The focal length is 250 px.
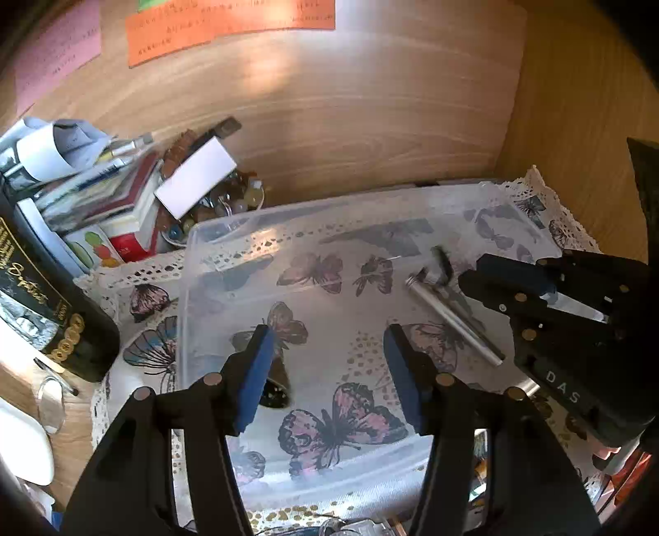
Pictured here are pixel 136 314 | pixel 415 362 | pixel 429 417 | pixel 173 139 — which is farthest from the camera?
pixel 173 139

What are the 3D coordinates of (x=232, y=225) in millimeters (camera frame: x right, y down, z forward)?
(-67, -29, 164)

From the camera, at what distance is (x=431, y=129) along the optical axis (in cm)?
28.6

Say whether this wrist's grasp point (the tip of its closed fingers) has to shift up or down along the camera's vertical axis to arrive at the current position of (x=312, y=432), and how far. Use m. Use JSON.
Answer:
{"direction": "down", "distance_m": 0.067}

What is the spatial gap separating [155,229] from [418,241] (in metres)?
0.249

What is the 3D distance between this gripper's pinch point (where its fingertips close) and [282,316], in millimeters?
67

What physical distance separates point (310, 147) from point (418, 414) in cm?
27.4

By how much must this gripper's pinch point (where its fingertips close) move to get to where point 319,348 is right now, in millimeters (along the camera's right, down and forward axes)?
(-7, 22, 40)

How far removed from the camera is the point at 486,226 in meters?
0.263

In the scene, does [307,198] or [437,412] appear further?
[307,198]

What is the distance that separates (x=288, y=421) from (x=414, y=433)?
0.080 meters

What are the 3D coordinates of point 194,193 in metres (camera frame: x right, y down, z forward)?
(-0.112, -0.061, 0.182)

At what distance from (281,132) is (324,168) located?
0.234 feet

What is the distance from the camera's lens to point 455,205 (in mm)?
282

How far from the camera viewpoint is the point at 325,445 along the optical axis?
0.126m

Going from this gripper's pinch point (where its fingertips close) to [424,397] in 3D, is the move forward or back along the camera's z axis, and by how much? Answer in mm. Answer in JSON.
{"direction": "back", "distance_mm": 63}

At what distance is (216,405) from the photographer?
0.064 meters

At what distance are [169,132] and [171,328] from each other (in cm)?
19.1

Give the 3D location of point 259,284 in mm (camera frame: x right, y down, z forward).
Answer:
(-59, 15, 207)

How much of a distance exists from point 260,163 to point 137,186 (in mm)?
144

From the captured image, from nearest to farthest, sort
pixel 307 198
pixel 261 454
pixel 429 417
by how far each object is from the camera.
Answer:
pixel 429 417 < pixel 261 454 < pixel 307 198

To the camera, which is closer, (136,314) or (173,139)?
(136,314)

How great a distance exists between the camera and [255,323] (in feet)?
0.601

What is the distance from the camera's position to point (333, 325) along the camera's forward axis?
0.183 meters

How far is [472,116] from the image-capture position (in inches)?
11.03

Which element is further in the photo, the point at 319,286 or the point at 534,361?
the point at 319,286

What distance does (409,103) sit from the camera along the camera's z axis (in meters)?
0.252
